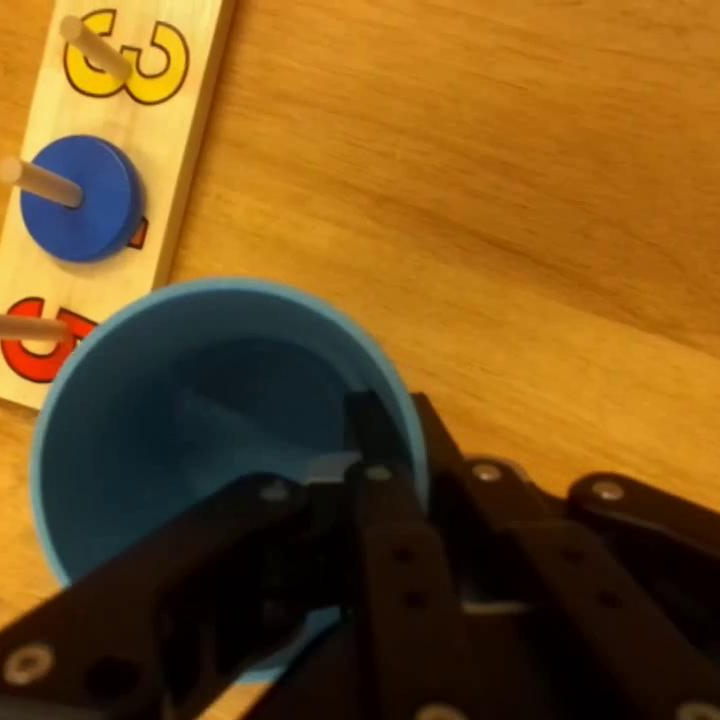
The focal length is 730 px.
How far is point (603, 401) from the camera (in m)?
0.204
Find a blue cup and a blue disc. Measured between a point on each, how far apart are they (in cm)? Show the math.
Blue cup: pixel (195, 401), depth ≈ 20.6 cm
Blue disc: pixel (79, 233), depth ≈ 22.2 cm
Difference in the image plane ≈ 6.2 cm
Depth difference = 22.2 - 20.6 = 1.6 cm
Straight-line distance = sqrt(difference in the image plane^2 + depth difference^2) = sqrt(6.2^2 + 1.6^2) = 6.4 cm
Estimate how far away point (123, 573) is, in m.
0.100
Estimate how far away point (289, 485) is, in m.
0.122
